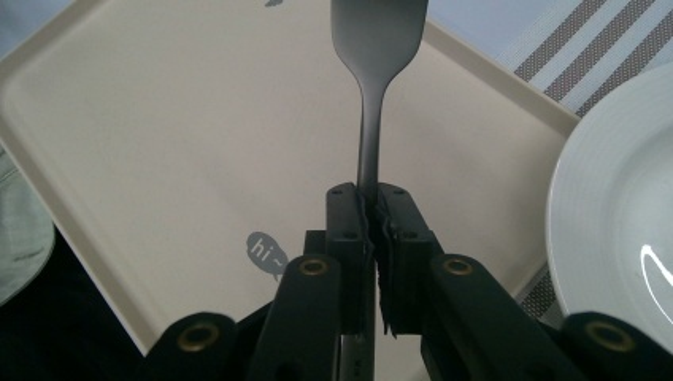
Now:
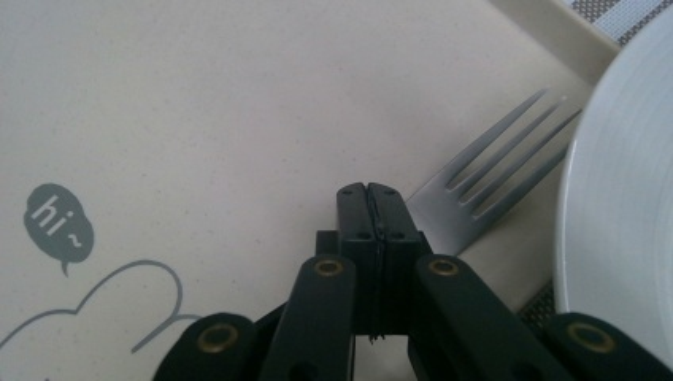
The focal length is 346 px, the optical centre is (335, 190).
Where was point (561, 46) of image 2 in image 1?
[545, 116]
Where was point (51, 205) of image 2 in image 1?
[260, 244]
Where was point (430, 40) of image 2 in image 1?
[464, 119]
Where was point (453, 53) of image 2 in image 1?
[479, 126]
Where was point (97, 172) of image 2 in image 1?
[281, 222]
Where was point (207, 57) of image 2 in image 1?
[330, 146]
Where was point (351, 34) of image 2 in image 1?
[414, 121]
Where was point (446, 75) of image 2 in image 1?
[476, 140]
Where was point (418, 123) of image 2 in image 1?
[463, 172]
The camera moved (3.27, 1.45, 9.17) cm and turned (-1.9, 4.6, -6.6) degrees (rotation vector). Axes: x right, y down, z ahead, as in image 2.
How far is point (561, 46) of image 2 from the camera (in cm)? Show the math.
Same point in image 1: (545, 116)
Lens distortion: small
Corrected for the turn = (545, 116) rotated by (1.9, -4.6, 6.6) degrees = (517, 130)
Disparity in y = 130 − 46 = 84 px
Pixels from centre = 130 − 190 = -60 px
Depth = (focal length × move down − pixels from centre × move ahead) / disparity = (346 × 1.45 − (-60) × 9.17) / 84 = (501.7 − (-550.2)) / 84 = 1051.9 / 84 = 12.5 cm
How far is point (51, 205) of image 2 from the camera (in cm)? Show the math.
Same point in image 1: (260, 244)
Lens distortion: small
Corrected for the turn = (260, 244) rotated by (1.9, -4.6, 6.6) degrees = (226, 223)
Disparity in x = 226 − 51 = 175 px
Pixels from centre = 226 − 335 = -109 px
Depth = (focal length × move right − pixels from centre × move ahead) / disparity = (346 × 3.27 − (-109) × 9.17) / 175 = (1131.42 − (-999.53)) / 175 = 2130.95 / 175 = 12.2 cm
